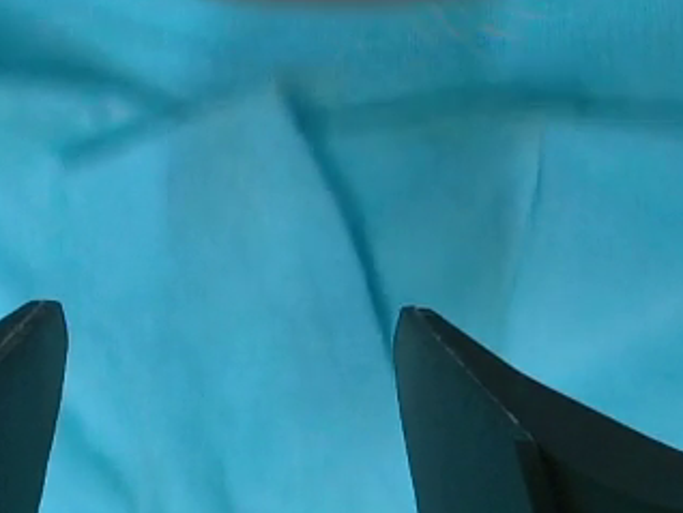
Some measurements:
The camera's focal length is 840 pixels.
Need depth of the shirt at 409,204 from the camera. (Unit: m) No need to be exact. Maybe 0.19 meters.
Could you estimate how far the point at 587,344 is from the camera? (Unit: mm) 196 millimeters from the camera.
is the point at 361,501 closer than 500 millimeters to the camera yes
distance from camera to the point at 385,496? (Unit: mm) 213 millimeters from the camera.
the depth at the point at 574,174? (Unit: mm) About 187 millimeters.
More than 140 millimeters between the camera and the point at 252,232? yes
